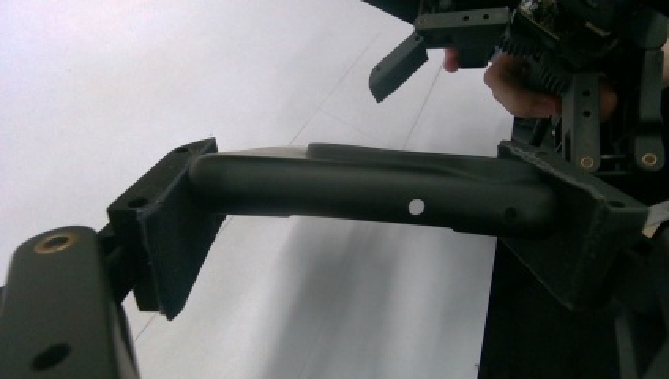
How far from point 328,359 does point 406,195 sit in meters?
0.172

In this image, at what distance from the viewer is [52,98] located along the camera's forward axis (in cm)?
26.7

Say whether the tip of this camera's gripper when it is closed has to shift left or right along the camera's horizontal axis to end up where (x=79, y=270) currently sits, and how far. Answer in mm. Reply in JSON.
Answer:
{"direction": "left", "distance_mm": 50}

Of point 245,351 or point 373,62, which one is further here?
point 373,62

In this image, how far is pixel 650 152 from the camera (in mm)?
153

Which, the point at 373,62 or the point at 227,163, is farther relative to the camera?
the point at 373,62

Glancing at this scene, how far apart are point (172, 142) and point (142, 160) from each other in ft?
0.088

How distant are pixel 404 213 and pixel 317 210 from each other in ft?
0.066

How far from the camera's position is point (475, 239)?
0.298 meters

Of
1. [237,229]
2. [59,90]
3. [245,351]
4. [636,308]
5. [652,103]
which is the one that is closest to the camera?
[636,308]

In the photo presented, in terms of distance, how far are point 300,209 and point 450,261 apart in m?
0.228

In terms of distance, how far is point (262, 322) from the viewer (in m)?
0.214

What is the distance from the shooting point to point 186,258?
0.280ft

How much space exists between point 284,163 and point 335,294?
0.175 m

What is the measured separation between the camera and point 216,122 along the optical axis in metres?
0.297

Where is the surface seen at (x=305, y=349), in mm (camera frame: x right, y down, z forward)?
(-18, 99, 212)

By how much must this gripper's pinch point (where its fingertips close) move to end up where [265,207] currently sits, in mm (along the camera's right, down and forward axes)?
(-21, 9, -25)

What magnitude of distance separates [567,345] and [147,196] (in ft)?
0.989

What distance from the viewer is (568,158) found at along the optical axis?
0.531ft

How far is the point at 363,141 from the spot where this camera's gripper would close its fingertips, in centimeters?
22.8

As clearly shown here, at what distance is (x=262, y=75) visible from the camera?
0.346m

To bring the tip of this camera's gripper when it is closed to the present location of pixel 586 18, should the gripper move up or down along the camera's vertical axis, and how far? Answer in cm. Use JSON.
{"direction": "up", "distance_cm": 7.8}

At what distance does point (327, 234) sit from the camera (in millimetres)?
262

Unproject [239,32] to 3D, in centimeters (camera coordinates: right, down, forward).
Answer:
(-10.5, -17.3, 37.5)

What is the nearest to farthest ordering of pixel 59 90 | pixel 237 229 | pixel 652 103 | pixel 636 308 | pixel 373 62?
pixel 636 308 → pixel 652 103 → pixel 237 229 → pixel 59 90 → pixel 373 62

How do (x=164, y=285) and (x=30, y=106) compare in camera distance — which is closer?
(x=164, y=285)

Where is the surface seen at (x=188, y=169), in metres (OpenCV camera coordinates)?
(-0.037, -0.005, 0.086)
